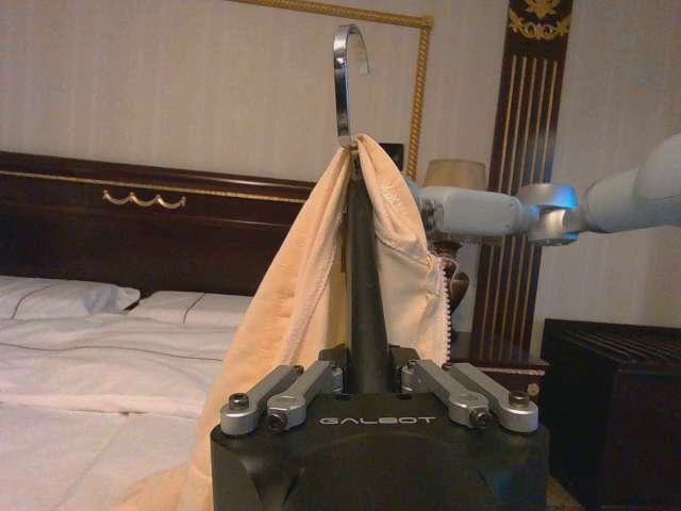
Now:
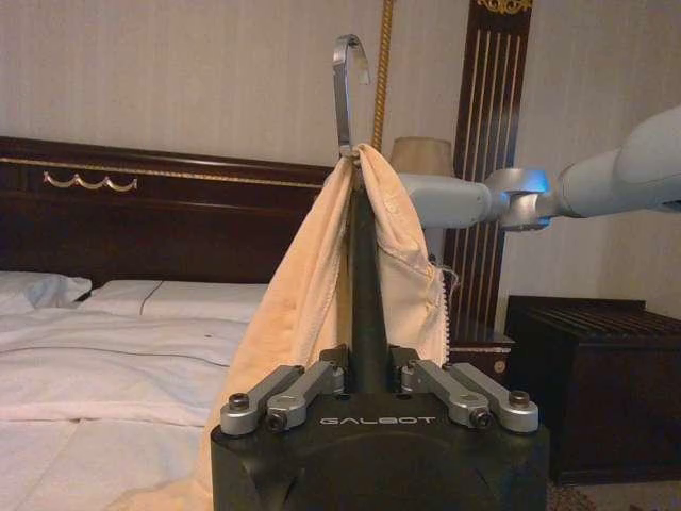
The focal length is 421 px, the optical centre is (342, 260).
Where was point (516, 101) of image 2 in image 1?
[553, 124]
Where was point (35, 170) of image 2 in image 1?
[96, 189]
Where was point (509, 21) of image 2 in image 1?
[545, 47]
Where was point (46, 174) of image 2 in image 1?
[105, 191]
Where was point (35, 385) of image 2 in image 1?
[91, 380]
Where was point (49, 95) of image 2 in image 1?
[111, 121]
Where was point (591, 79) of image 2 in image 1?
[631, 101]
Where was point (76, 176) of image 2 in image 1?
[131, 194]
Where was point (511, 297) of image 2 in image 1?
[547, 320]
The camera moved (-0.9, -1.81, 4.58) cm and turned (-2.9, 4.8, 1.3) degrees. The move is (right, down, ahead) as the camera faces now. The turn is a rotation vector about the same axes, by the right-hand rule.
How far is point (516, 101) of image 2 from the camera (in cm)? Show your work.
Same point in image 1: (553, 124)
Lens distortion: small
With the camera's turn undone = (553, 124) rotated by (2.9, -4.8, -1.3) degrees = (511, 101)
Disparity in x = 511 - 516 = -5 px, too small to triangulate
Depth ~ 196.3 cm
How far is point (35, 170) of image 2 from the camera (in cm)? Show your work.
Same point in image 1: (96, 189)
Lens distortion: small
With the camera's turn undone = (96, 189) rotated by (2.9, -4.8, -1.3) degrees = (41, 169)
Disparity in x = 41 - 35 = 6 px, too small to triangulate
Depth ~ 162.9 cm
